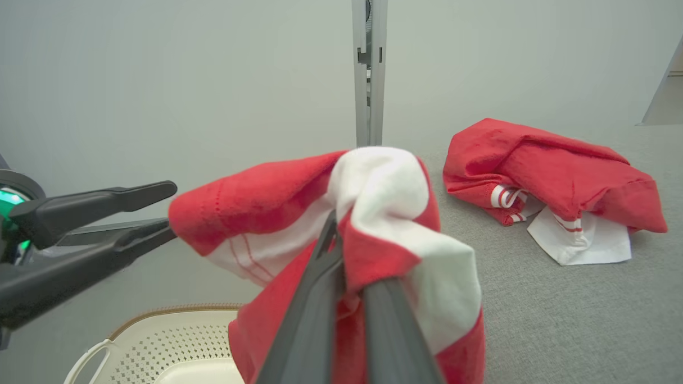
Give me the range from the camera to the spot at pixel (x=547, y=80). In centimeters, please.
78.4 centimeters
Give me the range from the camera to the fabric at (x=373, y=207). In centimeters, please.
8.2 centimeters
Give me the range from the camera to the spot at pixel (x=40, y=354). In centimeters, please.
55.9 centimeters
